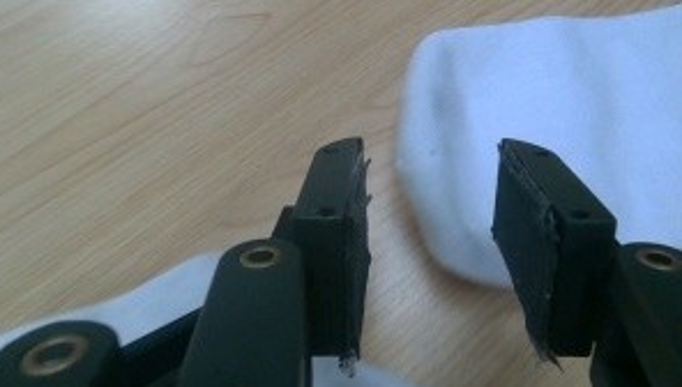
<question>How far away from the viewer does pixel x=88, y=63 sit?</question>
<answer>It's roughly 16.4 centimetres from the lens.</answer>
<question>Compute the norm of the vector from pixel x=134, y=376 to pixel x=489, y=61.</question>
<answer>About 12.3 centimetres.</answer>
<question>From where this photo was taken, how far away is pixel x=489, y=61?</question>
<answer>About 14.6 centimetres.</answer>
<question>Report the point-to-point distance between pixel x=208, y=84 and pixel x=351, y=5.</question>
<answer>Roughly 5.3 centimetres in a straight line.</answer>
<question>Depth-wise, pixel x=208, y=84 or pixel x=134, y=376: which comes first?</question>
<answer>Pixel x=134, y=376 is the nearer one.</answer>
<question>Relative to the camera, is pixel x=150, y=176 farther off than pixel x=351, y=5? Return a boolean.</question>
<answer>false</answer>
